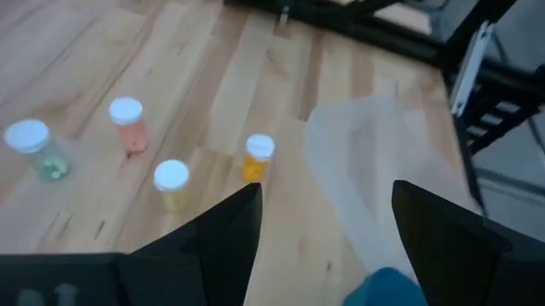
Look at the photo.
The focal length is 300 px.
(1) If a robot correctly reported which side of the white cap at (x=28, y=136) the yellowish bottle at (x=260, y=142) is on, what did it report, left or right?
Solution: right
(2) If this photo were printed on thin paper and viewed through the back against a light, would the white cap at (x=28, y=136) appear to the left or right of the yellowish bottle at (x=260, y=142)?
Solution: right
